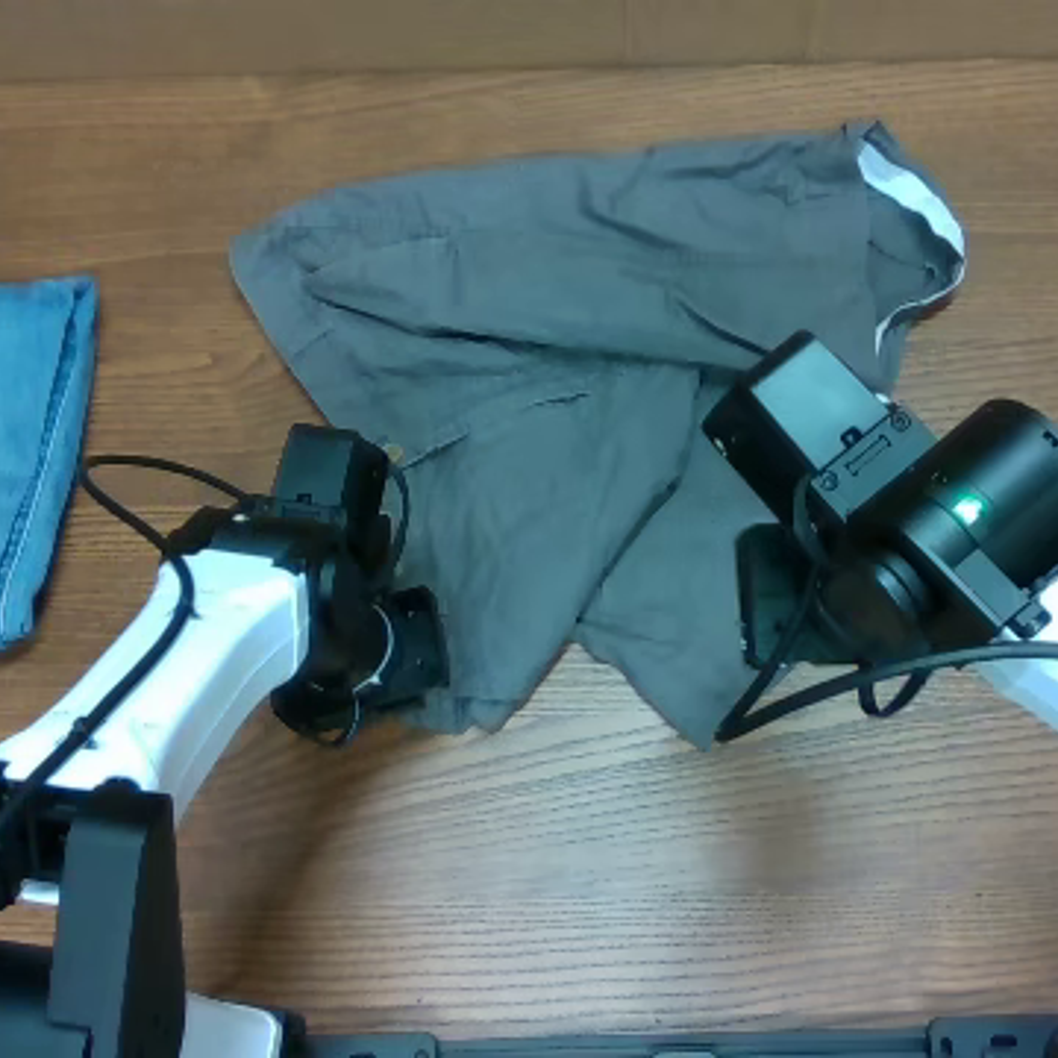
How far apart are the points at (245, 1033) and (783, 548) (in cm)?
34.6
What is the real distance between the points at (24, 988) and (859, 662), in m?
0.367
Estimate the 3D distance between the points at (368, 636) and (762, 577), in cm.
24.4
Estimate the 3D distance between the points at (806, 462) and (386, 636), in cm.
34.6
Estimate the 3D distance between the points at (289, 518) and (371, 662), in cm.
13.8
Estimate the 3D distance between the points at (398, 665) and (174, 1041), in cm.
32.9
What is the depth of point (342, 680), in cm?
75.0
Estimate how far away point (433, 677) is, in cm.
78.9
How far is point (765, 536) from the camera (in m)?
0.625
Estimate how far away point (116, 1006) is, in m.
0.432
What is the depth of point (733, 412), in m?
0.530
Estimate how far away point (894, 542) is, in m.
0.448
